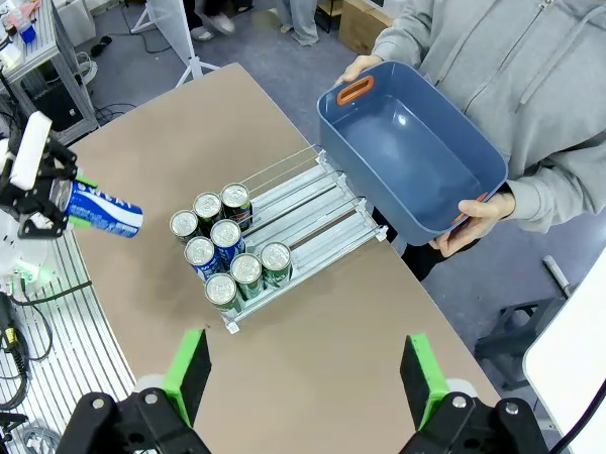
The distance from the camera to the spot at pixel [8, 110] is 1633 millimeters.
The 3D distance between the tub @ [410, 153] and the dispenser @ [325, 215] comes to 241 millimeters.
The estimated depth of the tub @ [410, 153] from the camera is 612 millimeters.
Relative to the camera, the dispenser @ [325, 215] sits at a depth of 777 millimeters.
